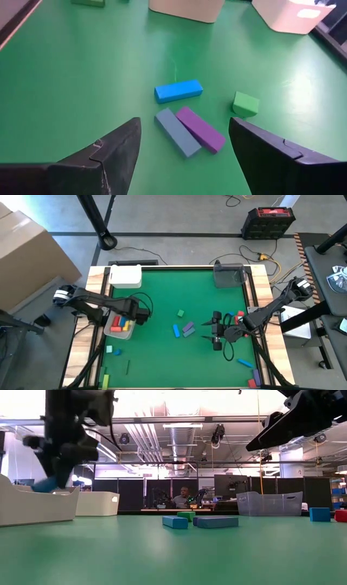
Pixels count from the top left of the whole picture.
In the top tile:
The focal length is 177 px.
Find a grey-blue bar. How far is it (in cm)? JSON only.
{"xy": [177, 131], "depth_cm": 23.5}
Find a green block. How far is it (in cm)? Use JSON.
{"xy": [245, 103], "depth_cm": 27.5}
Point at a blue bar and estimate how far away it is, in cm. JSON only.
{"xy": [178, 90], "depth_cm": 28.0}
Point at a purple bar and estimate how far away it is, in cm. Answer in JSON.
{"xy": [200, 129], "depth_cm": 24.1}
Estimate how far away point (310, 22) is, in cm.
46.0
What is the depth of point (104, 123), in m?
0.243
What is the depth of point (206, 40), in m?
0.407
